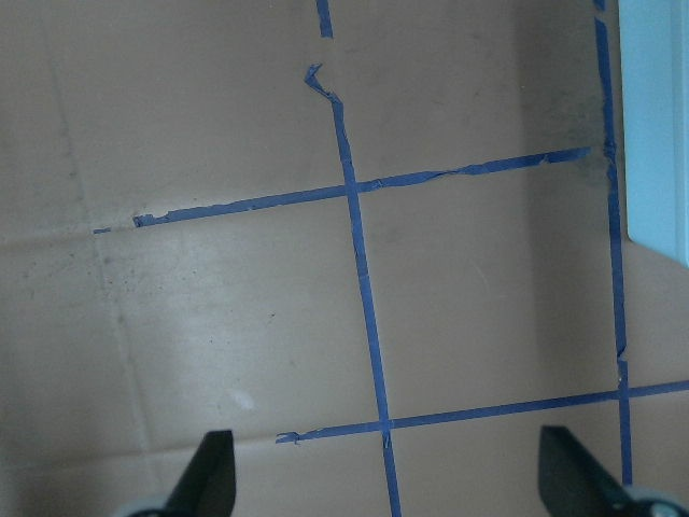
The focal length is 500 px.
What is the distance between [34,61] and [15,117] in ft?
0.180

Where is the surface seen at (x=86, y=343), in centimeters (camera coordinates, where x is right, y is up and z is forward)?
(-26.6, -8.8, 49.9)

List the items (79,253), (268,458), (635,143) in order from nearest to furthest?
(635,143) → (79,253) → (268,458)

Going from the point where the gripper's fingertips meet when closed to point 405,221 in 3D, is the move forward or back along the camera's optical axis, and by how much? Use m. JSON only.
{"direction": "forward", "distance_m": 0.310}

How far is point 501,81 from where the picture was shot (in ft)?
1.459

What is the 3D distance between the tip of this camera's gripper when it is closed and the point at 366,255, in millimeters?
322

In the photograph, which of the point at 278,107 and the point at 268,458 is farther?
the point at 268,458

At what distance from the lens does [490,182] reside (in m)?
0.461

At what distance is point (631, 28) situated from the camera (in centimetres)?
41.1

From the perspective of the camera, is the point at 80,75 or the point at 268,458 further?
the point at 268,458

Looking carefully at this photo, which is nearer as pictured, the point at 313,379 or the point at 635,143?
the point at 635,143

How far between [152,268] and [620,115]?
1.505 feet

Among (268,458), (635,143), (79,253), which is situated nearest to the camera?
(635,143)

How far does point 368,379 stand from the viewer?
49.9cm

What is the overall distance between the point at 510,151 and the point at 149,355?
40.3 cm

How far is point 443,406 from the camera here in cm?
50.3

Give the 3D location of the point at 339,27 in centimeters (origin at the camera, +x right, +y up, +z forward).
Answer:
(-1.0, 20.1, 43.9)

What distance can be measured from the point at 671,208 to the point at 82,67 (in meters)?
0.512

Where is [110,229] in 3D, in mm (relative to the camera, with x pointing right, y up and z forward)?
(-231, 24, 477)

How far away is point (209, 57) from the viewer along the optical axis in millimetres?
446

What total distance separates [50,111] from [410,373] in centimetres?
42.2

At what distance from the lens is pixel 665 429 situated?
1.649 feet

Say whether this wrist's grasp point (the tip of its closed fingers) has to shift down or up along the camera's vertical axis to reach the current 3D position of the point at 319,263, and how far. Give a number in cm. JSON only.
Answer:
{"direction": "up", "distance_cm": 5.2}

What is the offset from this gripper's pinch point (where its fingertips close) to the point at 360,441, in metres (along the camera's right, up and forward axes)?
(-0.001, -0.131, 0.352)

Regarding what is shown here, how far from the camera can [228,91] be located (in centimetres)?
45.1

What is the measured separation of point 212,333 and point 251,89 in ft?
0.775

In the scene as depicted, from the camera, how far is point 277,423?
1.675ft
